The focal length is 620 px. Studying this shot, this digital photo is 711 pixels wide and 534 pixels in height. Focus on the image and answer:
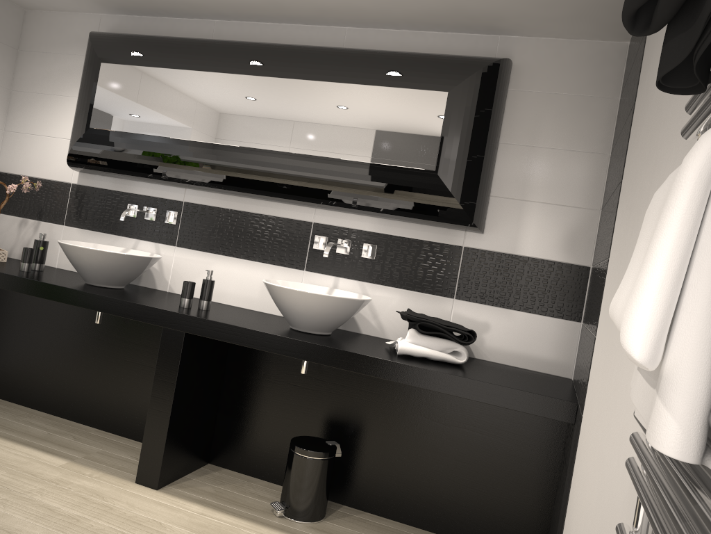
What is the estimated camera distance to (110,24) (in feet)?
13.1

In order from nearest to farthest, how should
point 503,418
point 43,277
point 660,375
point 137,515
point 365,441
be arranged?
point 660,375, point 137,515, point 503,418, point 365,441, point 43,277

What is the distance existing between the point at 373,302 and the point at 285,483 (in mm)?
1018

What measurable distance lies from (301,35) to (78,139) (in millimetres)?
1477

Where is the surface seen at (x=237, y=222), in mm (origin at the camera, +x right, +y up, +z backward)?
(-693, 145, -3623)

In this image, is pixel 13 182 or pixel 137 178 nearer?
pixel 137 178

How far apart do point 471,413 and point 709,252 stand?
262 cm

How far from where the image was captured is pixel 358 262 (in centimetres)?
338

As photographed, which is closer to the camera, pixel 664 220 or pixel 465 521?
pixel 664 220

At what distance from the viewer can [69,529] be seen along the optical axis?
8.00 ft

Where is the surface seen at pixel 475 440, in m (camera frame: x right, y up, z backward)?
(0.58, -0.93, -2.96)

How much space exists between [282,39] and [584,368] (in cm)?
246

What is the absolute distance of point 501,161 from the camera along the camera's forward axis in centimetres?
319

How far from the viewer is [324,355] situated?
271 centimetres

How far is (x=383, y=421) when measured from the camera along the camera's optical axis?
3.10m

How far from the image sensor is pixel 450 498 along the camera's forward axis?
2.97m

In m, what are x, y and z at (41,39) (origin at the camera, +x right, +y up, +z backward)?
(-2.12, 1.39, -4.16)

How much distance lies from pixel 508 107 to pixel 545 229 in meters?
0.66

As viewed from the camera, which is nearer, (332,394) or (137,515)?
(137,515)

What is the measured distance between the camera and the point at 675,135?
47.0 inches

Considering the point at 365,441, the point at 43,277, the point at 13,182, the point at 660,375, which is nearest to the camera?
the point at 660,375

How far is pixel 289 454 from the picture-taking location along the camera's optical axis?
115 inches

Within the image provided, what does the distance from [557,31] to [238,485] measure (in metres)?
2.80
